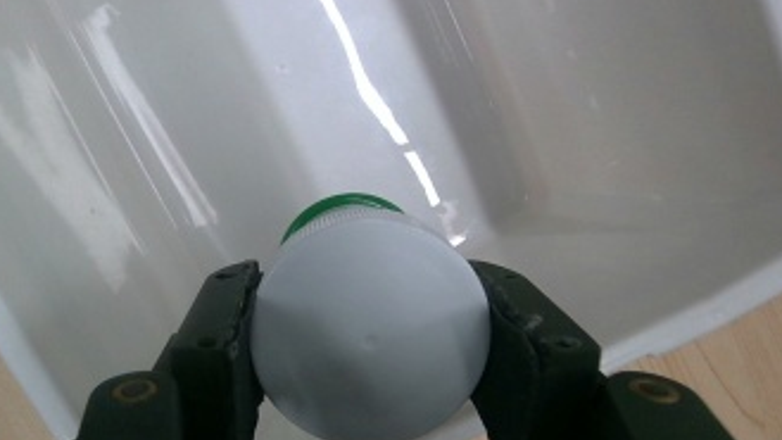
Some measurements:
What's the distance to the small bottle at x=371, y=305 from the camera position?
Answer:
8.4 centimetres
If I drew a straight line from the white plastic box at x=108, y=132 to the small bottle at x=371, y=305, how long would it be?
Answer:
18.1 centimetres
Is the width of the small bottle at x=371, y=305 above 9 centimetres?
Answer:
nope
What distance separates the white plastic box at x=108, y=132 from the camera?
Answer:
22.0 centimetres
